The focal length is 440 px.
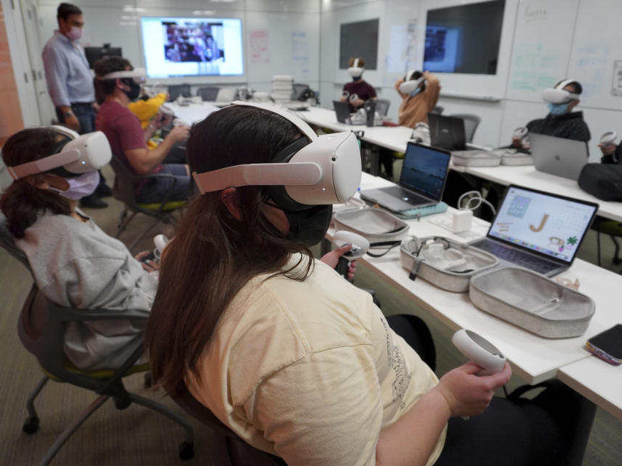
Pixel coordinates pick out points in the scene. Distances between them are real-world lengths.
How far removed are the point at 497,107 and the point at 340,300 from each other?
5667 mm

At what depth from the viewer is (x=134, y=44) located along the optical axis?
760 centimetres

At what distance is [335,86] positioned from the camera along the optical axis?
904cm

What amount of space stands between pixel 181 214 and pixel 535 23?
543 cm

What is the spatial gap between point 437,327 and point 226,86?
727 cm

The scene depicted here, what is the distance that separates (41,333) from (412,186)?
5.86 ft

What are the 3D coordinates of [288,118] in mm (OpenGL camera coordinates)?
(-41, 205, -779)

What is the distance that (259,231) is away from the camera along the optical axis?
0.78 metres

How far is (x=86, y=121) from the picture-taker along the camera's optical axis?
4.85m

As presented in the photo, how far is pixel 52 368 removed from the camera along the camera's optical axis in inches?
54.4

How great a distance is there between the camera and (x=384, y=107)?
5.69 metres

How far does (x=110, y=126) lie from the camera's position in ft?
9.15

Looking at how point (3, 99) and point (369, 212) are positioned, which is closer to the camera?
point (369, 212)

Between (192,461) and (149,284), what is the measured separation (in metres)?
0.71

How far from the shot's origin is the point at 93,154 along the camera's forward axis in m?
1.43

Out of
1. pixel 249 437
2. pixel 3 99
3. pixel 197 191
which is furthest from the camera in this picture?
pixel 3 99

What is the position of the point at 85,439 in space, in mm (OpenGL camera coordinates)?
(-910, -835, -1746)

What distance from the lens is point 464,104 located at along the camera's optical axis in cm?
616

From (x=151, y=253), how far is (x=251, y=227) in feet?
4.59

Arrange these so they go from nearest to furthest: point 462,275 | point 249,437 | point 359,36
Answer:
point 249,437
point 462,275
point 359,36

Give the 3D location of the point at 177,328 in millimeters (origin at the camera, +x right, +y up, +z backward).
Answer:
(-234, -167, -762)

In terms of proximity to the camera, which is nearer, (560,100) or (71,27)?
(560,100)

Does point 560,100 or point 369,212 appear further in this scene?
point 560,100
